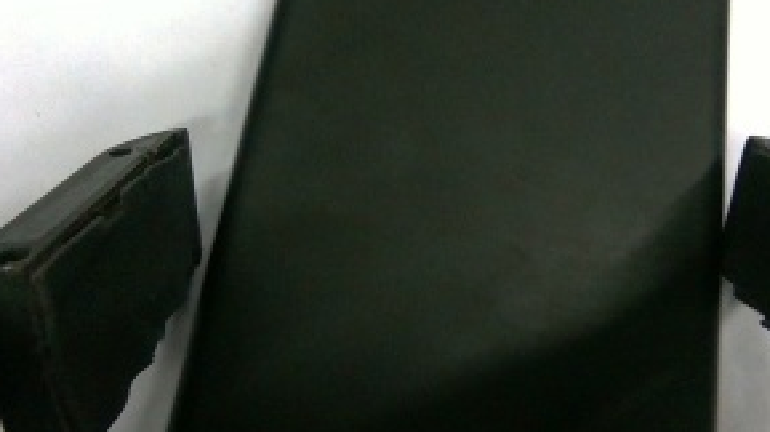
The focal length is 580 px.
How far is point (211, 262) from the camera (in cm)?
8.4
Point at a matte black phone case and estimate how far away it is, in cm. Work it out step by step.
Pixel: (459, 302)
Edge pixels: (246, 136), (720, 148)
Span in pixels = √((720 − 246)² + (148 − 136)²) = 474 px
Physical span ≈ 7.1 cm
Distance from the camera = focal length × physical span / span in pixels = 580 × 7.1 / 474 = 8.7 cm
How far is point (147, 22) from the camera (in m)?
0.106
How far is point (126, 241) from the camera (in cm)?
6.8
